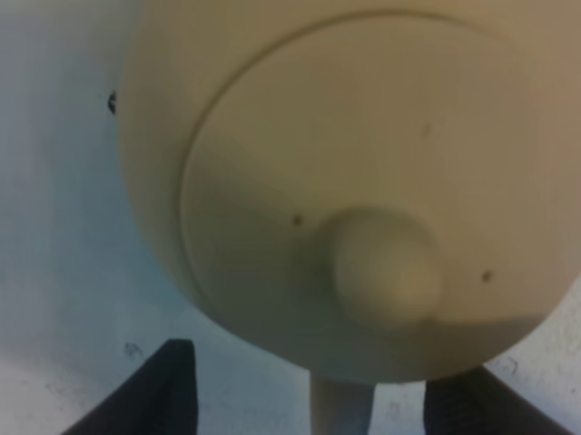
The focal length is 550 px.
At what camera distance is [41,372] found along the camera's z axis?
0.640 feet

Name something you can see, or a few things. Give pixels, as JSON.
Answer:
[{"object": "handle", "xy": [341, 408]}]

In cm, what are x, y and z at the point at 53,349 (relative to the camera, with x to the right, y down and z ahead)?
(-8.0, 4.6, 19.0)

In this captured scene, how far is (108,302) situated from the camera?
0.588 feet

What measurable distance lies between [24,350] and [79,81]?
3.92 inches

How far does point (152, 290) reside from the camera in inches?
6.98

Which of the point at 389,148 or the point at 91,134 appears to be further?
the point at 91,134

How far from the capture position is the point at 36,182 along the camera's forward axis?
160 millimetres

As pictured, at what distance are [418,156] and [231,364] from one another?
13.1 cm

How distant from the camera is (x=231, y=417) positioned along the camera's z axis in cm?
20.2

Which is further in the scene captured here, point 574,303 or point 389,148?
point 574,303

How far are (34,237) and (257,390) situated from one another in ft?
0.295

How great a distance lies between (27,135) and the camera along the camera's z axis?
0.153 metres

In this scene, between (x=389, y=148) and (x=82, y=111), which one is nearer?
(x=389, y=148)

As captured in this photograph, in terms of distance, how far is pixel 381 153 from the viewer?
0.081 meters

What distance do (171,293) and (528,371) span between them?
123 mm

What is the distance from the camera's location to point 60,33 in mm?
140

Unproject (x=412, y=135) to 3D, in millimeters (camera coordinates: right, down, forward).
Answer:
(18, -12, 81)
